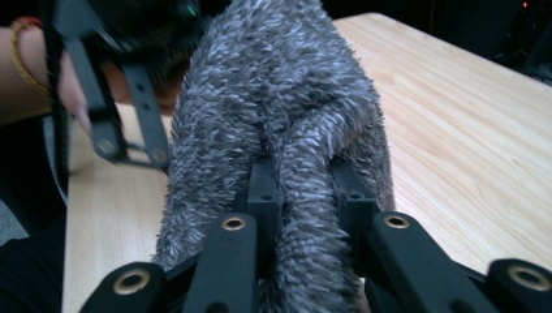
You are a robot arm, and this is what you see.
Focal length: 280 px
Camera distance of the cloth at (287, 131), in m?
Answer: About 0.091 metres
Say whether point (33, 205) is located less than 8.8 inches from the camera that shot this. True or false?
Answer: False
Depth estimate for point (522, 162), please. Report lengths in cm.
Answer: About 28.7 centimetres
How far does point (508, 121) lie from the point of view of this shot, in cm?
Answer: About 33.4 centimetres
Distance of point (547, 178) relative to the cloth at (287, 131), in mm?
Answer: About 318 millimetres
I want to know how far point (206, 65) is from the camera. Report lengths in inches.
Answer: About 3.7 inches
